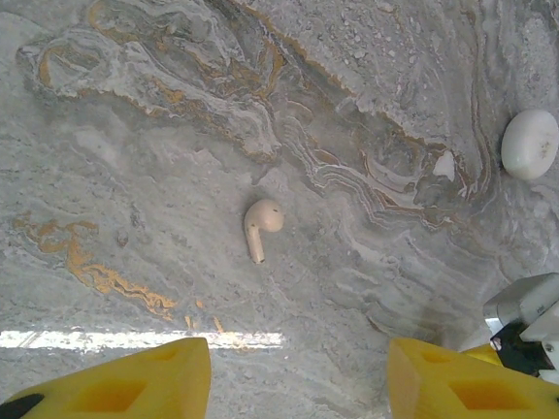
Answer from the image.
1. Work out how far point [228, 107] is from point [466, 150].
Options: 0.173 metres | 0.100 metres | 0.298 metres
0.173 metres
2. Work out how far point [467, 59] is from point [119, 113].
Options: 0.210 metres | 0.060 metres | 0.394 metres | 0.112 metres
0.210 metres
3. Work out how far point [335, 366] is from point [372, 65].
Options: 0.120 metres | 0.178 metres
0.178 metres
